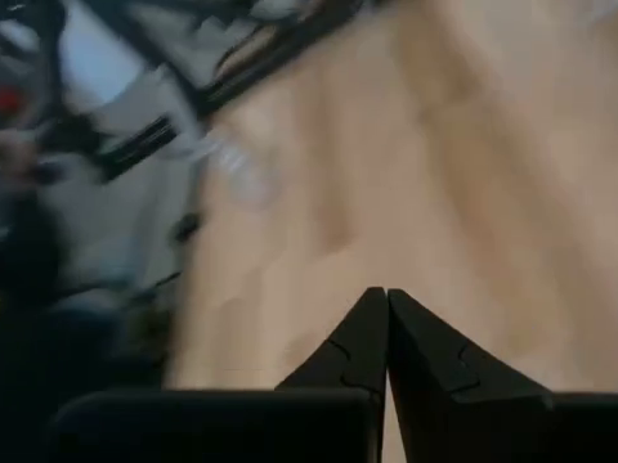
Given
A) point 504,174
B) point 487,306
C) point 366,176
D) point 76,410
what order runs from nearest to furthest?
point 76,410, point 487,306, point 504,174, point 366,176

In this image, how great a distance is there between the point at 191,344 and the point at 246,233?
135 mm

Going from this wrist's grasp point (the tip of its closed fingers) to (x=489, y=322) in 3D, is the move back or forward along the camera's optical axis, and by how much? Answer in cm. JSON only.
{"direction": "forward", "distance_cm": 16.9}

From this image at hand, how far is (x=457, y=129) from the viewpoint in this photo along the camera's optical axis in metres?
0.39

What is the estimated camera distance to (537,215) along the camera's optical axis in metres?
0.30

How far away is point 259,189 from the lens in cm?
50.4

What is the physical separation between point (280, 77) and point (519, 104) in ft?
1.33

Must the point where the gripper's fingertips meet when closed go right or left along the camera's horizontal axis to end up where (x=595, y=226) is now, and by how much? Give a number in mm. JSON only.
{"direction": "right", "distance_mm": 173}

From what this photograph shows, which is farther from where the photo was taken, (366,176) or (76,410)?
(366,176)

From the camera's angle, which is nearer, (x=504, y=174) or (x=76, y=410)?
(x=76, y=410)

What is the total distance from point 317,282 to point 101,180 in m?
0.60

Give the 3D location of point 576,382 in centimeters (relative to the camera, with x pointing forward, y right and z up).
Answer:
(22.7, 15.4, -8.7)

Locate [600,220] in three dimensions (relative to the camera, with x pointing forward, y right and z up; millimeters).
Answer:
(267, 197, 7)

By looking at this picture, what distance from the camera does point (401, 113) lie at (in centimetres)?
44.9

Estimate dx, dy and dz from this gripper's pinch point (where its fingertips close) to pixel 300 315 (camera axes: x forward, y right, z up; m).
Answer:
(0.275, -0.027, -0.057)

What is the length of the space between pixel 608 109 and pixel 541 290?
0.16 meters

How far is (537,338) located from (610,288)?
0.05 metres

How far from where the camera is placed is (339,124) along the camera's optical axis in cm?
50.7

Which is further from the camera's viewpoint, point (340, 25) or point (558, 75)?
point (340, 25)

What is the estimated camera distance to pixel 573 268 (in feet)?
0.86

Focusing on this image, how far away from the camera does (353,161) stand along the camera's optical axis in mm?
455

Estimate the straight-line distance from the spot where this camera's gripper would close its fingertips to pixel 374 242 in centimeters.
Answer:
27.3

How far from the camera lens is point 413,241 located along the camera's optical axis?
35.2 cm

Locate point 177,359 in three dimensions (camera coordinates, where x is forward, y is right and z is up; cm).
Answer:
(45.3, -13.7, -13.4)

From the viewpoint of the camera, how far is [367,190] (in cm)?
41.9

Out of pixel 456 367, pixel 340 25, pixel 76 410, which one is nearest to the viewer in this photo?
pixel 76 410

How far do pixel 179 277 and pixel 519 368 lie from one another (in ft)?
1.33
